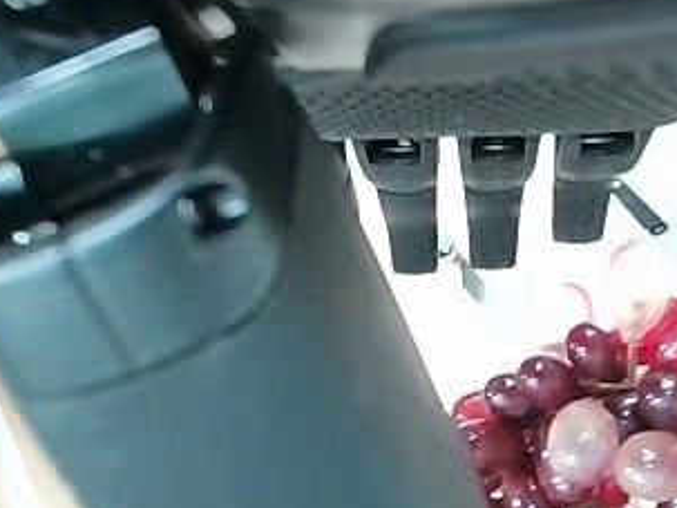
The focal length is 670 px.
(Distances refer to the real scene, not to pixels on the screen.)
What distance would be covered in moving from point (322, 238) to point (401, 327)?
15 millimetres

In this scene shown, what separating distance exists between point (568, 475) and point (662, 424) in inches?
1.17

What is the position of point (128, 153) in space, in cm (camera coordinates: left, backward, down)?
(1.6, -5.5, -0.8)

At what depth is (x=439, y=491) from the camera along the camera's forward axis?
0.229 ft

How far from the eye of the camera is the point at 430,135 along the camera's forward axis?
0.087 meters

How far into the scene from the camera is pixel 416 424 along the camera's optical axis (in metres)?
0.069

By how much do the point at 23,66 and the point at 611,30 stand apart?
45 mm

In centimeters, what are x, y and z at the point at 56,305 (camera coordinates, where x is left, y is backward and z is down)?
(2.1, -5.3, 0.4)

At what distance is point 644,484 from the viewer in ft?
0.550

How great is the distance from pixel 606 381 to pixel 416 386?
0.145m

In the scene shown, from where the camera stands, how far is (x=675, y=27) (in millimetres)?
52

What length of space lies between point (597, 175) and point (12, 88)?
0.103 meters

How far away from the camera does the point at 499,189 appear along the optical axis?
13.9 centimetres

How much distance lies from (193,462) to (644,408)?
0.158m

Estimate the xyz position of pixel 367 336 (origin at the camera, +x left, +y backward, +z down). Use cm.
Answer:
(-0.3, -6.5, 0.8)

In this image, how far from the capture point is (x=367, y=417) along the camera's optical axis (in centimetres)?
6.4

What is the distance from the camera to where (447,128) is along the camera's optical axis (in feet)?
0.279

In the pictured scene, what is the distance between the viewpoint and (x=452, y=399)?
9.34 inches
